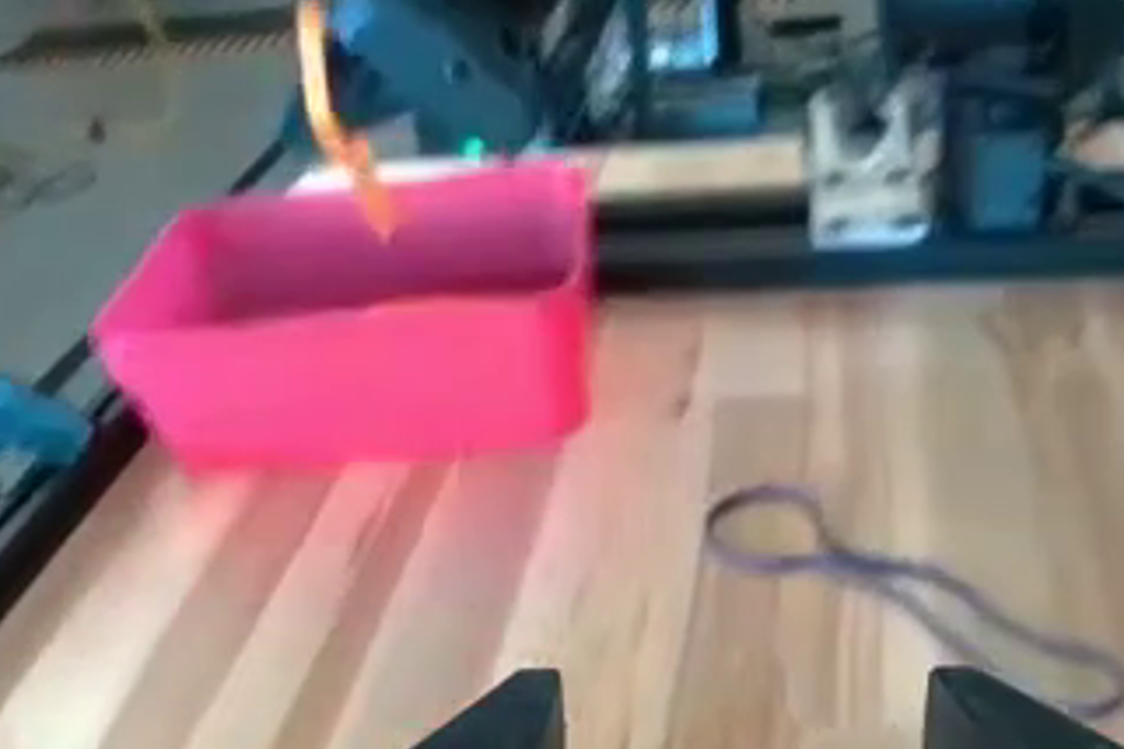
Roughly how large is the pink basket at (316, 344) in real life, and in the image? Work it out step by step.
True size ≈ 17.6 cm
Edges: (102, 355), (585, 299)
Apparent size = sqrt((585 - 102)^2 + (355 - 299)^2) = 486 px
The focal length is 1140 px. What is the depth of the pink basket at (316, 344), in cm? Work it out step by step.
Depth = focal length * true size / apparent size = 1140 * 17.6 / 486 = 41.3 cm
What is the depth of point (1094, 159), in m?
0.542
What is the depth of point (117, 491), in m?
0.448
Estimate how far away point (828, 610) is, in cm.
35.4
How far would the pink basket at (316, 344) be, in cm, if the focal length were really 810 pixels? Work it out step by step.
Depth = focal length * true size / apparent size = 810 * 17.6 / 486 = 29.3 cm
